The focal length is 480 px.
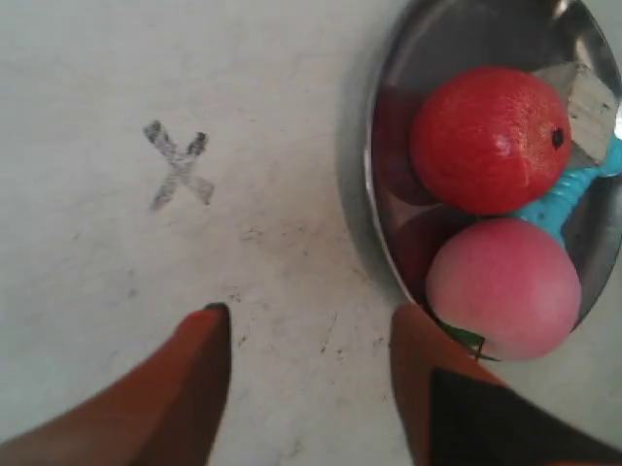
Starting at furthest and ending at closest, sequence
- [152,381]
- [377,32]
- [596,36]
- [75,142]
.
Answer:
[596,36]
[377,32]
[75,142]
[152,381]

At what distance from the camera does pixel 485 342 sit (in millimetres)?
239

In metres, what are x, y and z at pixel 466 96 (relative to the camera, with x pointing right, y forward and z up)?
(0.078, 0.239, 0.057)

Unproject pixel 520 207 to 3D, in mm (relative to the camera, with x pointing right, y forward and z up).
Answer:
(109, 249, 2)

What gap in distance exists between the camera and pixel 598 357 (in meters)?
0.381

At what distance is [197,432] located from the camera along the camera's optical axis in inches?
3.59

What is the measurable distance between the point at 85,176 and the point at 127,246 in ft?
0.113

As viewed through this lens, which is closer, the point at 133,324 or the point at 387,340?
the point at 133,324

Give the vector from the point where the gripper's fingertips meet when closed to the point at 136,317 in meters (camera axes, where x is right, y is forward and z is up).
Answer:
(-0.077, 0.091, -0.015)

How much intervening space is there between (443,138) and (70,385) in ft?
0.663

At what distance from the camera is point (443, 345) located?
0.095m

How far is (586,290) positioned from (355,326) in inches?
6.95

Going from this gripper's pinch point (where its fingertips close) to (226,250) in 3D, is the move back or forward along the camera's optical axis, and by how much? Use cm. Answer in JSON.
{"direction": "forward", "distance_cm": 11.4}

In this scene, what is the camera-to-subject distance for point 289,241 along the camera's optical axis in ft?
0.823

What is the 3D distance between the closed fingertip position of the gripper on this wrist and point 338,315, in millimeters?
146

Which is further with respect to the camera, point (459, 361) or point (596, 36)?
point (596, 36)

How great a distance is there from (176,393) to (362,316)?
20.2 centimetres

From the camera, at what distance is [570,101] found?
0.882ft

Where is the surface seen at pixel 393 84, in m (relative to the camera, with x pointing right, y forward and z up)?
(0.047, 0.269, 0.071)

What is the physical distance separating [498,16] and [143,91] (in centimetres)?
23.2

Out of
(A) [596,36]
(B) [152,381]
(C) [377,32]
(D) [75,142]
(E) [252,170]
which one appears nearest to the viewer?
(B) [152,381]

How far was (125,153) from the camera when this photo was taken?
21.2cm

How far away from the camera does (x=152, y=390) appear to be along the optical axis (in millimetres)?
77

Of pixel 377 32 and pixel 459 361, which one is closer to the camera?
pixel 459 361

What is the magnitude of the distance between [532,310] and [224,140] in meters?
0.167

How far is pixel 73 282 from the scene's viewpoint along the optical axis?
199 millimetres

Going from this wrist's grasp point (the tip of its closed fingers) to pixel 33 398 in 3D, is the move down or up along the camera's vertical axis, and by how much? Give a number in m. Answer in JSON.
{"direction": "down", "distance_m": 0.042}
